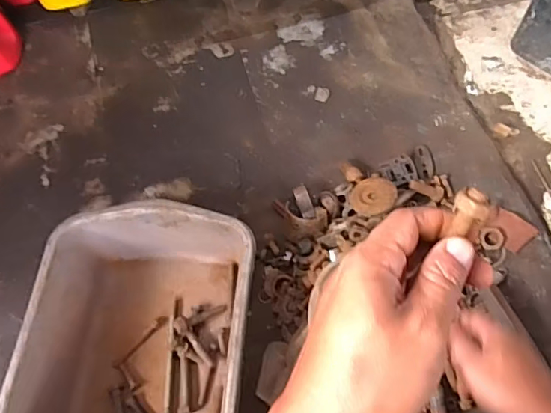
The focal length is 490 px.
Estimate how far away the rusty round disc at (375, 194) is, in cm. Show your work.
Opposite edges: (348, 196), (398, 196)
True size ≈ 7.6 cm
Size in pixels = 398 - 348 = 50 px
Depth = focal length · true size / size in pixels = 490 · 7.6 / 50 = 74.5 cm
